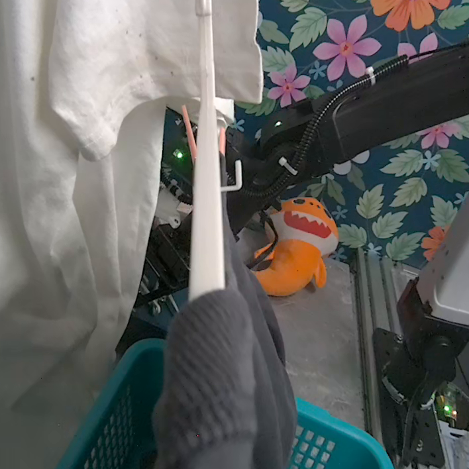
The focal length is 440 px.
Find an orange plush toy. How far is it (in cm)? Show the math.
Pixel: (306, 228)
Edge pixels: (286, 295), (312, 199)
Size in the image = √((312 − 286)² + (295 − 199)²) = 99 px
Actual size ≈ 17.4 cm
Distance = focal length × actual size ÷ size in the image = 440 × 17.4 ÷ 99 = 77.3 cm
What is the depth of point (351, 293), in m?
0.780
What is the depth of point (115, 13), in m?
0.279
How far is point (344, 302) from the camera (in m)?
0.756
